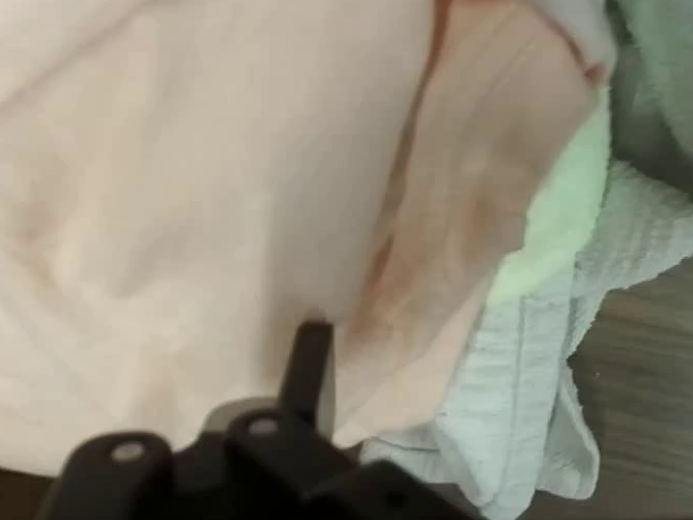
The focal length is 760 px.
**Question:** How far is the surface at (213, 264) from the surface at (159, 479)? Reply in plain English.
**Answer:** ~0.064m

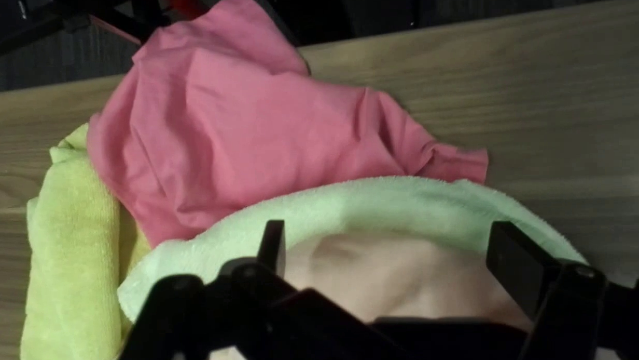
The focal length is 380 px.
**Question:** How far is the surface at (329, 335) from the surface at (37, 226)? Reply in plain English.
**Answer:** ~0.293m

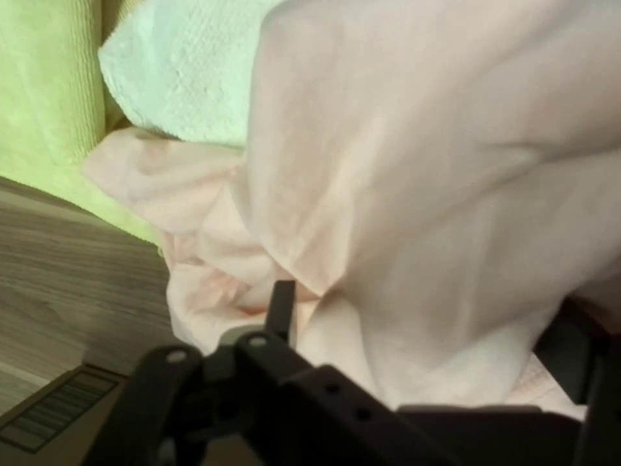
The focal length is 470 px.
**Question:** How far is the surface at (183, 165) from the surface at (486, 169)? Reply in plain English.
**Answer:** ~0.160m

